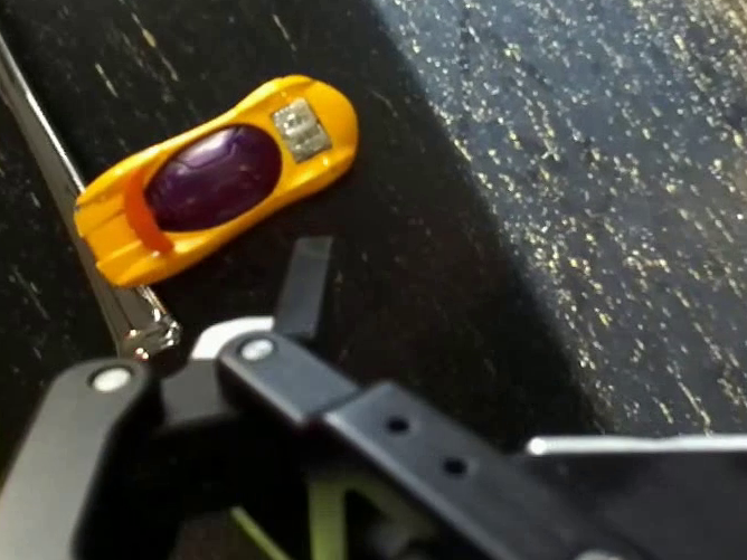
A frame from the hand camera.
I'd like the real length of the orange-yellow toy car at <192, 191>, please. It's 7.3 centimeters long.
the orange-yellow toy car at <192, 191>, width The orange-yellow toy car at <192, 191>: about 2.8 centimeters.
